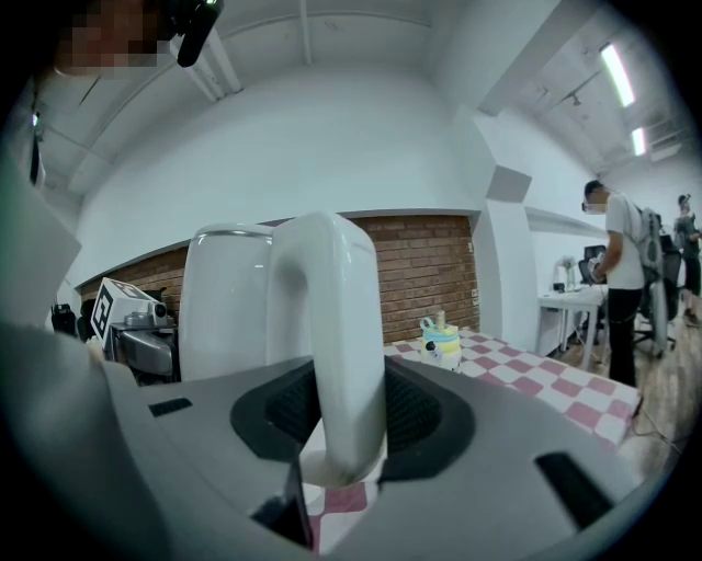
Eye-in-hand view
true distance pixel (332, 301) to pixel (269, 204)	892 millimetres
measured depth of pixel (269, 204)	762 millimetres
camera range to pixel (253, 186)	760 millimetres
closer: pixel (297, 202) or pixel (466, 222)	pixel (297, 202)
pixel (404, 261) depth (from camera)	929 millimetres
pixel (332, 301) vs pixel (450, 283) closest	pixel (332, 301)
